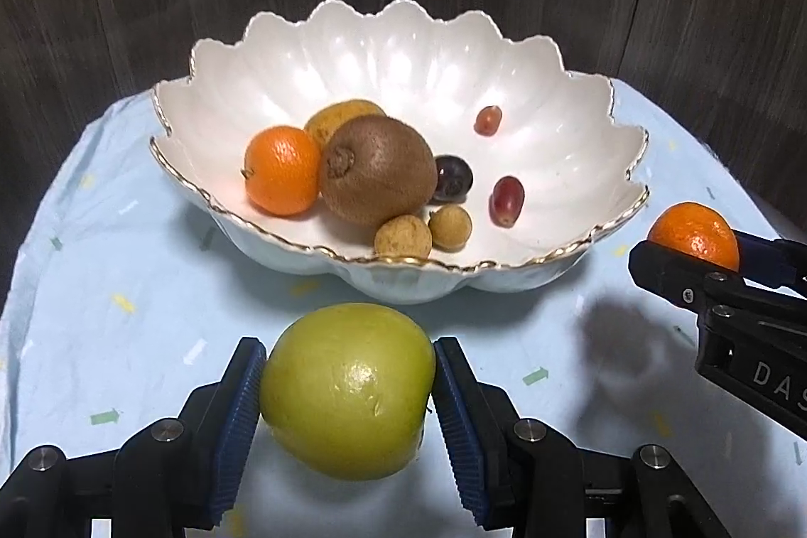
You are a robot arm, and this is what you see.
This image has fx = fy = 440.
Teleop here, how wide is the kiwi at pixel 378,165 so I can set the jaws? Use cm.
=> My estimate is 5.6 centimeters.
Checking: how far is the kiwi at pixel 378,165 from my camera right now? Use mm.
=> Looks like 191 millimeters.
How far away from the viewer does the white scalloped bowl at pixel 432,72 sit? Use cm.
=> The white scalloped bowl at pixel 432,72 sits about 32.9 centimeters away.
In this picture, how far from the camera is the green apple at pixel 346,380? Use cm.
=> Maybe 9.1 centimeters.
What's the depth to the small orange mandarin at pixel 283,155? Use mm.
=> Looks like 209 millimeters.
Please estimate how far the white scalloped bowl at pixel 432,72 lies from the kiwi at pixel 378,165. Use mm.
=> 180 millimeters
